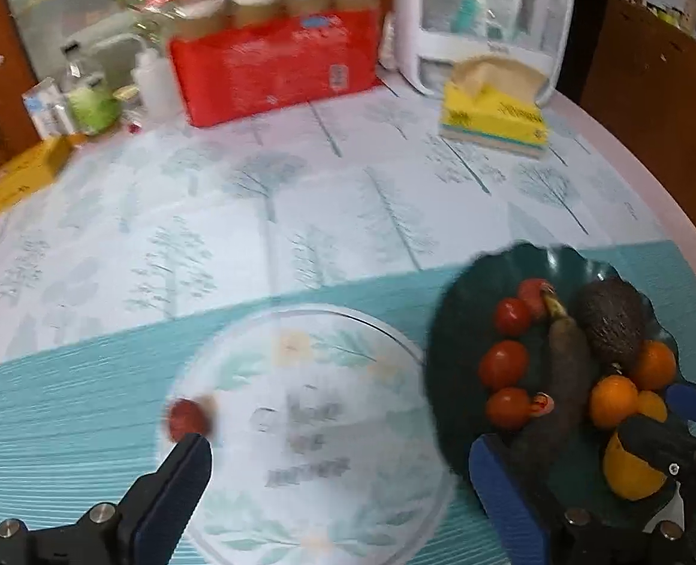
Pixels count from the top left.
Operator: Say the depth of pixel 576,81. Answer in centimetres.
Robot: Close to 172.9 centimetres.
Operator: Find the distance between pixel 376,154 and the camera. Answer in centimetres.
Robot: Depth: 40.3 centimetres.
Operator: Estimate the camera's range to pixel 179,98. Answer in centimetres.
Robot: Maybe 49.4 centimetres.
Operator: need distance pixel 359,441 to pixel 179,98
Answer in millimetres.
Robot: That's roughly 559 millimetres.
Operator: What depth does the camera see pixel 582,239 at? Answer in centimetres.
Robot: The depth is 32.8 centimetres.
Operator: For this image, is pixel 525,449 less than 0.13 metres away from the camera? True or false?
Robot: False
